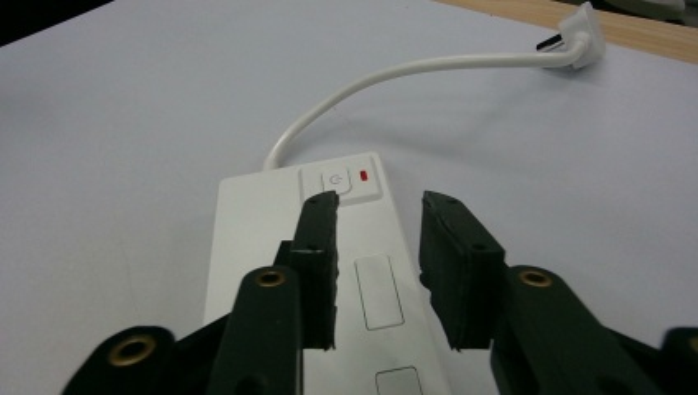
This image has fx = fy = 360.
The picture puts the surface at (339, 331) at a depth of thirteen centimetres.
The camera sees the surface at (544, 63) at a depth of eighteen centimetres.
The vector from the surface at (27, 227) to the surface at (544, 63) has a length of thirty centimetres.
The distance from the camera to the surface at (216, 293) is fourteen centimetres.
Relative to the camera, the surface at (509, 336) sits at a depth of seven centimetres.
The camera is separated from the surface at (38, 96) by thirty-one centimetres.
